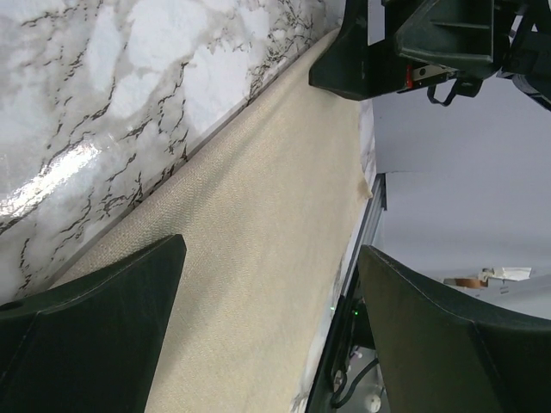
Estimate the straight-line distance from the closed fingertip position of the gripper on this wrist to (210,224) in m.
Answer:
0.040

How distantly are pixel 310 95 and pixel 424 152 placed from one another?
39.6 centimetres

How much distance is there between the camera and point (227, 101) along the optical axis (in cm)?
18.2

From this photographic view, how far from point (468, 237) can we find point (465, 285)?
5.32 inches

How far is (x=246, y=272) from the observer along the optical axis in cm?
21.4

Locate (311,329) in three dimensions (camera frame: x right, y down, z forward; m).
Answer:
(0.035, 0.123, 0.348)

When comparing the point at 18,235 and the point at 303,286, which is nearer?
the point at 18,235

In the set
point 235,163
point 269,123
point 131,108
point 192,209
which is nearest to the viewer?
point 131,108

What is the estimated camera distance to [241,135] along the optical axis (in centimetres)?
19.2

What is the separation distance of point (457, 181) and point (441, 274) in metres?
0.280

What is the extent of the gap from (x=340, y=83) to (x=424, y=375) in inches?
10.73

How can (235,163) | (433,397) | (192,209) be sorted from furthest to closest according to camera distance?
(235,163) → (192,209) → (433,397)

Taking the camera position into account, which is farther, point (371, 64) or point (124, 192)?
point (371, 64)

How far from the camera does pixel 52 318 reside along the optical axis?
0.239ft

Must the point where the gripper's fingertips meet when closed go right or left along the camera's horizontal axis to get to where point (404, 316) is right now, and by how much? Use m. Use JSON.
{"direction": "right", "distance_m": 0.042}

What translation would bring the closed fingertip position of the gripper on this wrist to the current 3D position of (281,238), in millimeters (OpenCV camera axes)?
(9, 3, 111)

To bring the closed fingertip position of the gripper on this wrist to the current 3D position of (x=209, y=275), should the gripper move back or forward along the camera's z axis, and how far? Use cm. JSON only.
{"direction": "forward", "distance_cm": 2.9}

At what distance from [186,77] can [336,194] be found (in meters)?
0.264

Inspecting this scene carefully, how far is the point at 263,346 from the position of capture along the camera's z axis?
0.246 m

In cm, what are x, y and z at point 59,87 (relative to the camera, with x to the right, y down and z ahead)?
(-6.7, -3.8, 10.2)

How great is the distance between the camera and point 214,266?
7.18 inches

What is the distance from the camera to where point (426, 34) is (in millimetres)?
220

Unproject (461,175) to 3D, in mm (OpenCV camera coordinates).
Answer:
(340, -66, 619)

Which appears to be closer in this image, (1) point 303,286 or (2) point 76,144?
(2) point 76,144

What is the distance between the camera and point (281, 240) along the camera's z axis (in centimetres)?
26.2

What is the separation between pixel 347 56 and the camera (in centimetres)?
30.7
